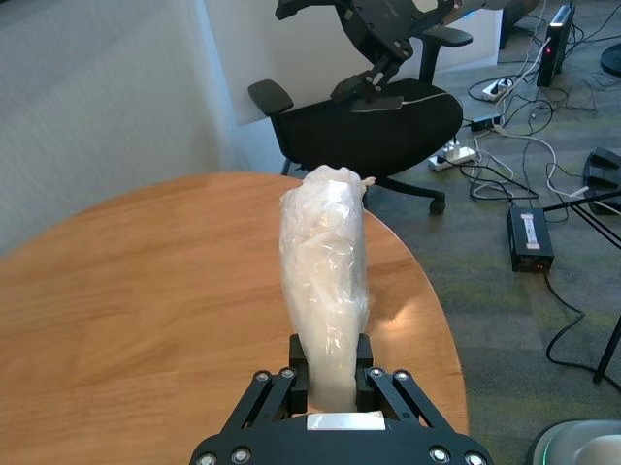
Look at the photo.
<question>The spot at (444,171) — depth in m? Leave out the unit.</question>
<answer>1.643</answer>
<question>The spot at (203,41) — depth in m? Leave out the unit.</question>
<answer>1.085</answer>
<question>The power brick at (529,237) — depth in m? Leave out the unit.</question>
<answer>1.227</answer>
<question>The table at (117,292) — depth in m? Leave out the unit.</question>
<answer>0.420</answer>
<question>The black office chair at (378,127) — depth in m? Leave out the unit.</question>
<answer>1.146</answer>
<question>The spot at (560,415) — depth in m? Leave out the unit.</question>
<answer>0.915</answer>
